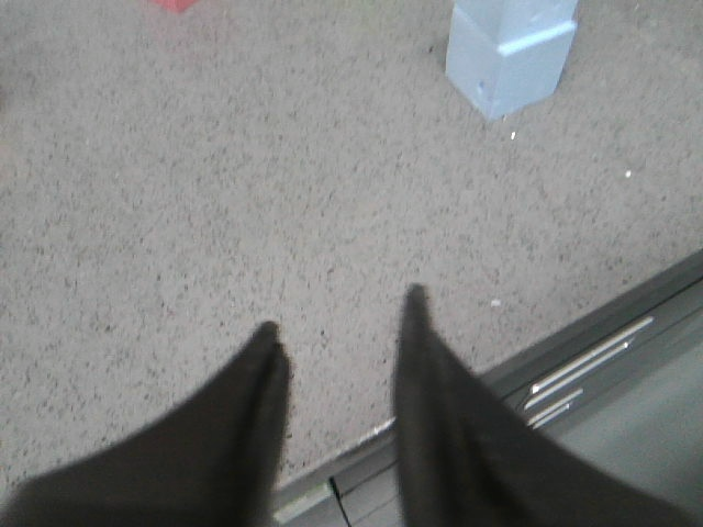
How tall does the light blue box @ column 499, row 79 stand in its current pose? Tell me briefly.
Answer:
As it sits, the light blue box @ column 499, row 79 is 6.1 cm tall.
